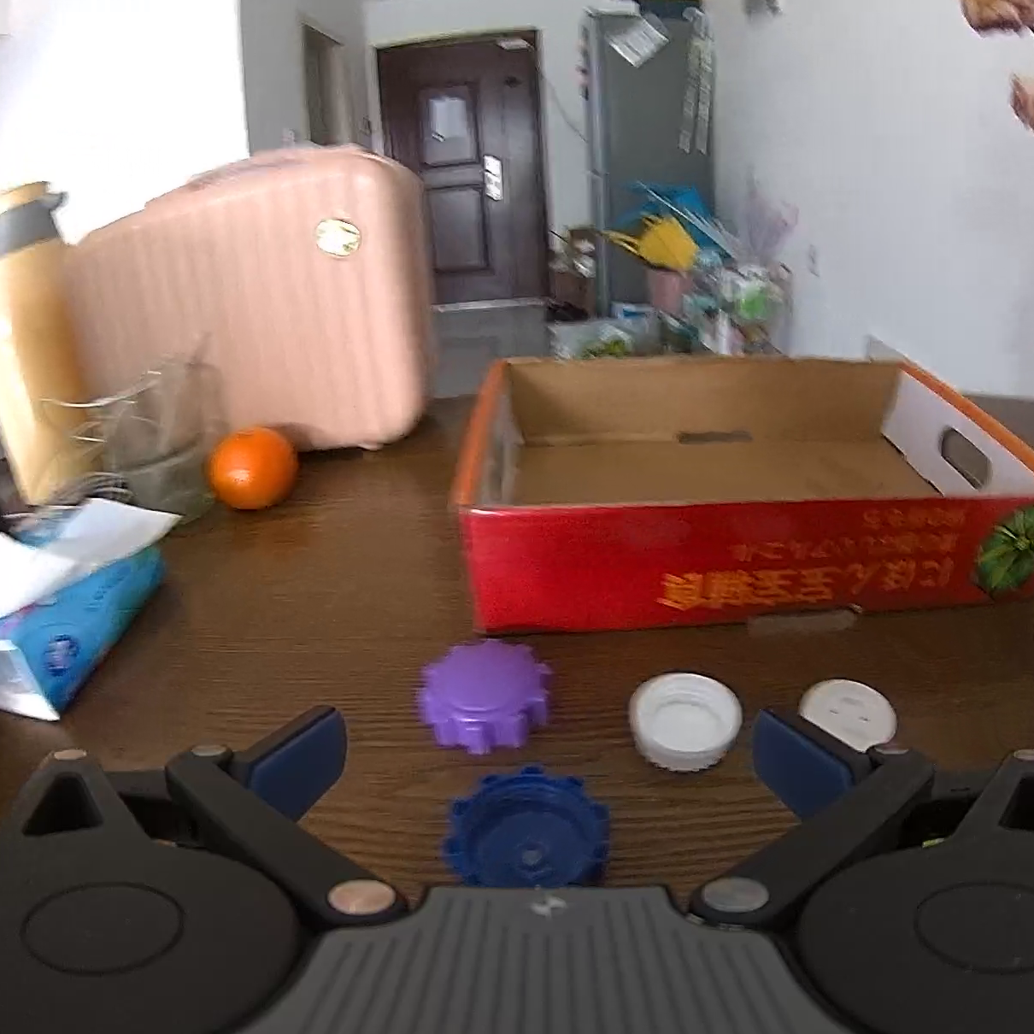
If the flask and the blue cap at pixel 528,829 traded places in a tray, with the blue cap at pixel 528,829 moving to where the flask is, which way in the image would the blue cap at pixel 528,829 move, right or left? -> left
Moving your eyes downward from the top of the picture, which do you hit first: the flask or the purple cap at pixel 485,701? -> the flask
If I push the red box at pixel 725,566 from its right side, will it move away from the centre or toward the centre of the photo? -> toward the centre
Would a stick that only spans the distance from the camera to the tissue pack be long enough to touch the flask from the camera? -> no
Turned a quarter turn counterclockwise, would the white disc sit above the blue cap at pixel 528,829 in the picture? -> yes
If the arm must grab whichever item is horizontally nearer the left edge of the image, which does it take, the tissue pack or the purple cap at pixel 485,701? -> the tissue pack
